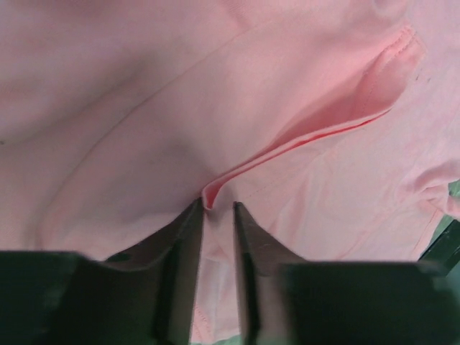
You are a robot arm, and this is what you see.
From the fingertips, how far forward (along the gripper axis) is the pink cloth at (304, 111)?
1.9 inches along the approach axis.
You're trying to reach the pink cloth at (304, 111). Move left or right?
Should be right.
